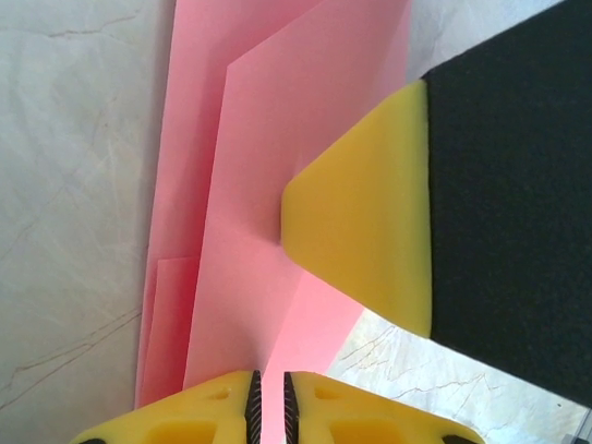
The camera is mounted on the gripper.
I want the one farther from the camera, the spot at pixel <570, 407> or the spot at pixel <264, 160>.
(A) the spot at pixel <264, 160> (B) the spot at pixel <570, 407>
B
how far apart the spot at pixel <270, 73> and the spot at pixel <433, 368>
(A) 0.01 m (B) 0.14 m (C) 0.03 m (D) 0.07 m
B
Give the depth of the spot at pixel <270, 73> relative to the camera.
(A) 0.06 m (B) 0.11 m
B
